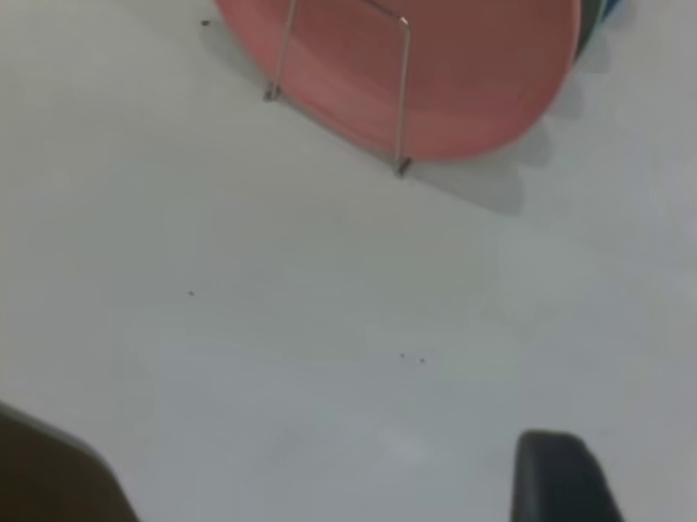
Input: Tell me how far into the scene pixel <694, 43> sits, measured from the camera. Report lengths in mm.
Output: 573 mm.
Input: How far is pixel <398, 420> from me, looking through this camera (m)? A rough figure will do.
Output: 0.44 m.
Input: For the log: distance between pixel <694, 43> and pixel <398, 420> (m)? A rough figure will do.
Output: 0.30 m.
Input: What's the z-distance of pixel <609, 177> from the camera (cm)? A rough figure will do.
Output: 52 cm.
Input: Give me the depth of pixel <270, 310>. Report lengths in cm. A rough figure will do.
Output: 46 cm.
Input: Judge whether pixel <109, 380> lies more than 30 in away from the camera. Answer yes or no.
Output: No.
